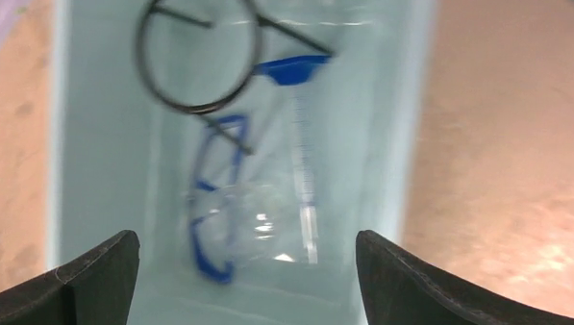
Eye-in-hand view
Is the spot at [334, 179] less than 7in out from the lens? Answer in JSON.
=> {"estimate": false}
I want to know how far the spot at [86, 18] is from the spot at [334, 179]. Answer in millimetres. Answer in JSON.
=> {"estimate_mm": 217}
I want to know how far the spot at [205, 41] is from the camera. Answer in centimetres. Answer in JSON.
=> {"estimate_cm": 37.7}
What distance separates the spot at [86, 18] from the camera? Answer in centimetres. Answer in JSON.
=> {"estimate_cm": 25.6}
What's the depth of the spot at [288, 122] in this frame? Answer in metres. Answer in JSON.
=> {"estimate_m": 0.361}
